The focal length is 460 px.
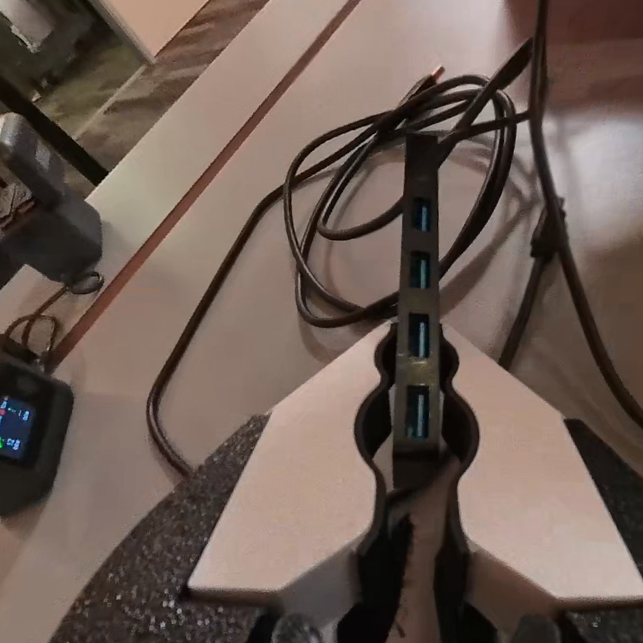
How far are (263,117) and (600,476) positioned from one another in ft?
1.343

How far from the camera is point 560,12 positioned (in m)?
0.290

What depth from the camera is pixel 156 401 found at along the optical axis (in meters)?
0.266

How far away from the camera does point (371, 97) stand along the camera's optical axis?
35.0 cm

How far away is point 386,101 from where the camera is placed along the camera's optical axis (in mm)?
335

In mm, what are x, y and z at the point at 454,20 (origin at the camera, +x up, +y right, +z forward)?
(218, 102, 355)

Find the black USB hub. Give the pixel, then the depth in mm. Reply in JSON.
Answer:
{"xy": [421, 301], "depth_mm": 115}

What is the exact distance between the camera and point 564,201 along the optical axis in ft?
0.658

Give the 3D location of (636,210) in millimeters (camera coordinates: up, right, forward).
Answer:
(46, 131, 177)

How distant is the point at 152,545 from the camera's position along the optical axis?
72 millimetres

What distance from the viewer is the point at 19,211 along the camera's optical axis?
39.5 centimetres

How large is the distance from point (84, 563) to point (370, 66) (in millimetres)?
371

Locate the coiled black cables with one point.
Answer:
[367, 231]

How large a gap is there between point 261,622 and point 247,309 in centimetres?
22.4

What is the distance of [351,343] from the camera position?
0.219m
